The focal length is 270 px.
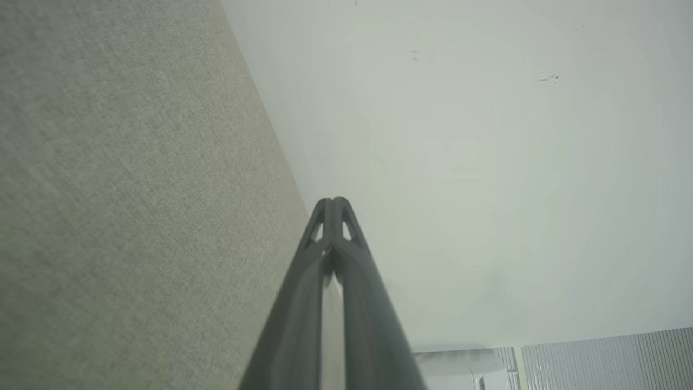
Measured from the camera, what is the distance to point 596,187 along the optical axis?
2.105ft

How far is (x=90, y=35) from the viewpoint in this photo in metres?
0.140

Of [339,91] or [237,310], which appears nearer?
[237,310]

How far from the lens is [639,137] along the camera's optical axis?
556mm

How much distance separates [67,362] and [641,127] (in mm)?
905

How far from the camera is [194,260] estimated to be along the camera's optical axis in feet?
0.615

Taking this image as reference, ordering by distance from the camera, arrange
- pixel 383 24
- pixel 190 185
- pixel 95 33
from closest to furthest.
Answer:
pixel 95 33
pixel 190 185
pixel 383 24

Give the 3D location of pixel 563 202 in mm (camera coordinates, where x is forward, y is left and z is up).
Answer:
(671, -561, -42)

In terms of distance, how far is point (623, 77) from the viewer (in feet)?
1.625

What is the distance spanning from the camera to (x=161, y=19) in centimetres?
19.6

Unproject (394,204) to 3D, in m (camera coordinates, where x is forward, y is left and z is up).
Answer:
(0.702, -0.128, -0.049)

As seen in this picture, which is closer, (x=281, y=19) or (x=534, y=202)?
(x=281, y=19)

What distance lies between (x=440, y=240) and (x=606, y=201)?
430 millimetres

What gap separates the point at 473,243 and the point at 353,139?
0.479m

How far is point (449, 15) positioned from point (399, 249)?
594 millimetres

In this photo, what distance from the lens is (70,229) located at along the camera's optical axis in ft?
0.388

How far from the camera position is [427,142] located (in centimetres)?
59.7

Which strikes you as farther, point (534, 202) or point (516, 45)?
point (534, 202)

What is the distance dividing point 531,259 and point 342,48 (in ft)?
2.636

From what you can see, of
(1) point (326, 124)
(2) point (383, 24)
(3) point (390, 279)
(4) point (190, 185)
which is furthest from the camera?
(3) point (390, 279)

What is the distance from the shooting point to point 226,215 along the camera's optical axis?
0.758 ft

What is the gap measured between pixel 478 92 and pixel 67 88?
59.0 cm

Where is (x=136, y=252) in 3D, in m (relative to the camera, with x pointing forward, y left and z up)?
(0.147, 0.119, -0.038)
